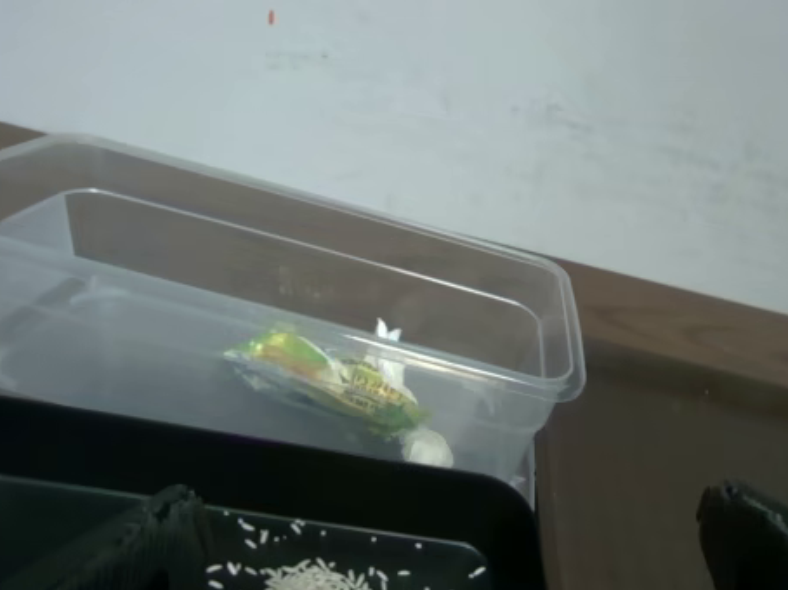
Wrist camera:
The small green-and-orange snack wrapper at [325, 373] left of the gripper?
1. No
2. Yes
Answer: 2
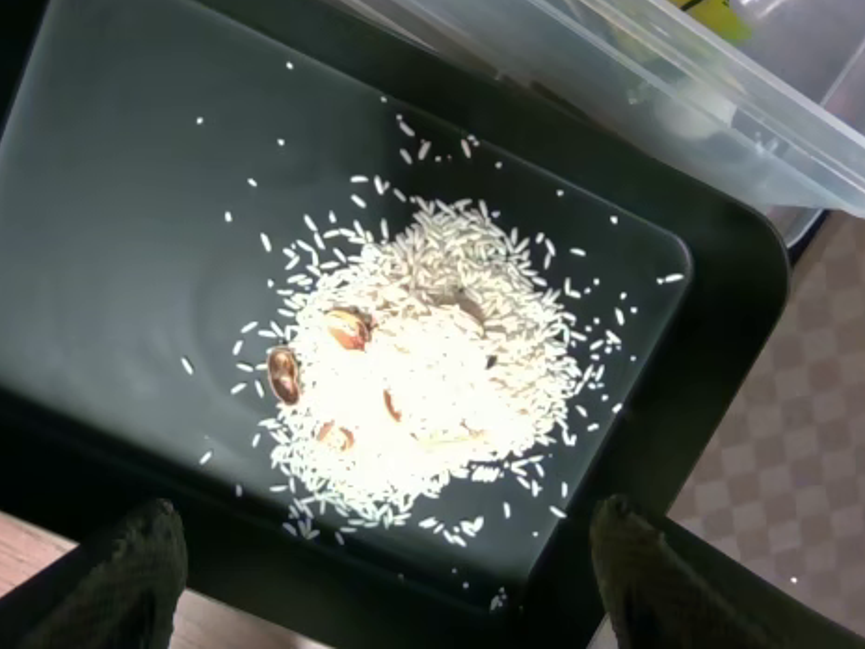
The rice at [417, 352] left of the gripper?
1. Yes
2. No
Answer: 2
